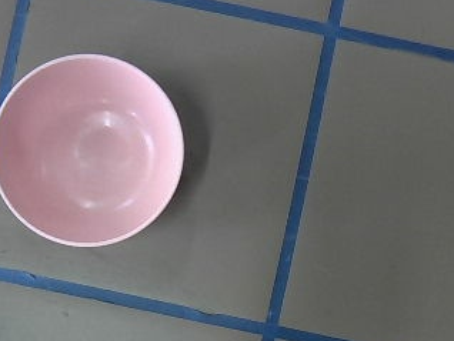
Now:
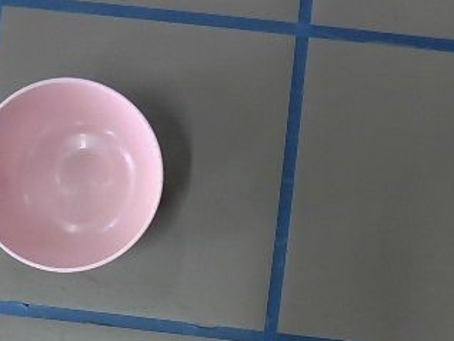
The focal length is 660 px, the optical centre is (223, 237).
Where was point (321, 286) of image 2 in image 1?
[326, 284]
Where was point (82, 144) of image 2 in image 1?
[105, 122]
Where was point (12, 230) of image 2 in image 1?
[27, 200]
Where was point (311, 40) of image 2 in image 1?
[339, 42]
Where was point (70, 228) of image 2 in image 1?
[84, 204]
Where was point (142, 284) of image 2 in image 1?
[149, 266]
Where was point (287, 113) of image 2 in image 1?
[308, 111]
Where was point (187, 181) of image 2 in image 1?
[204, 169]
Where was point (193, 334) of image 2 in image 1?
[195, 320]
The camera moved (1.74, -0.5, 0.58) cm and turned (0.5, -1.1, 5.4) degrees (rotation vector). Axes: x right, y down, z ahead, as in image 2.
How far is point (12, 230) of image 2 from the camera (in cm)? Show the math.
Same point in image 1: (27, 200)
Lens distortion: small
With the camera's turn undone = (27, 200) rotated by (-0.5, 1.1, -5.4) degrees = (38, 224)
Disparity in x = 38 − 12 = 26 px
Pixels from centre = 38 − 223 = -185 px
Depth = (focal length × move right − pixels from centre × move ahead) / disparity = (660 × 1.74 − (-185) × 0.58) / 26 = (1148.4 − (-107.3)) / 26 = 1255.7 / 26 = 48.3 cm
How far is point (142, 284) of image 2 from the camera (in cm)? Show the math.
Same point in image 1: (149, 266)
Lens distortion: small
With the camera's turn undone = (149, 266) rotated by (-0.5, 1.1, -5.4) degrees = (165, 278)
Disparity in x = 165 − 142 = 23 px
Pixels from centre = 165 − 223 = -58 px
Depth = (focal length × move right − pixels from centre × move ahead) / disparity = (660 × 1.74 − (-58) × 0.58) / 23 = (1148.4 − (-33.64)) / 23 = 1182.04 / 23 = 51.4 cm
